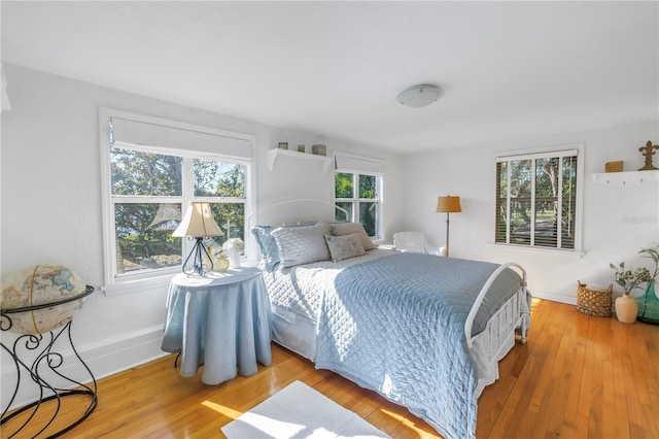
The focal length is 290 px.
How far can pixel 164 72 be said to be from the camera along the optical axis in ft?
6.59

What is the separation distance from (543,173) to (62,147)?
520 centimetres

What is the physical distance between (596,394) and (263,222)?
3.12 meters

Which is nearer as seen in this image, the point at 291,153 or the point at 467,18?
the point at 467,18

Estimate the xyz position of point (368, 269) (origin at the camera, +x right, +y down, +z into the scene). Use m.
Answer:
(0.32, 0.42, 2.44)

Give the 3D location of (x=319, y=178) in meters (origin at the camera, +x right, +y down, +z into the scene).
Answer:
(-0.13, -0.55, 3.92)

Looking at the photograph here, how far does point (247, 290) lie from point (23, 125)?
6.07ft

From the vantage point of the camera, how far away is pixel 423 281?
81.7 inches

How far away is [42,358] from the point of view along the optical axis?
76.9 inches

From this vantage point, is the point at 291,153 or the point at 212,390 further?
the point at 291,153

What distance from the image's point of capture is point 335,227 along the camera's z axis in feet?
11.0

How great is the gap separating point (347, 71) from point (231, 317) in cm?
191

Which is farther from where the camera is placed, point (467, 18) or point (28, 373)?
point (28, 373)

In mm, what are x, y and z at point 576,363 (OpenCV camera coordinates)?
(2049, 1194, 2416)

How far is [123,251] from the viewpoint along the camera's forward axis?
2.43 meters

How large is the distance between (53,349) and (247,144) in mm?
2268

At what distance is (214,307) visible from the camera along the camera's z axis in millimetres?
2029

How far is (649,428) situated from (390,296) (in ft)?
5.47

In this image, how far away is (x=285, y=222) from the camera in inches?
138

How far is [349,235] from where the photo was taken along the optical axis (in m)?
3.19

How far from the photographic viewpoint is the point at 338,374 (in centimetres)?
228

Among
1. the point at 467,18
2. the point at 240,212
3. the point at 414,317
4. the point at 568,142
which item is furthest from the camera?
the point at 568,142

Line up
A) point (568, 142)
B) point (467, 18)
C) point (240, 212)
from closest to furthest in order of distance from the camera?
1. point (467, 18)
2. point (240, 212)
3. point (568, 142)
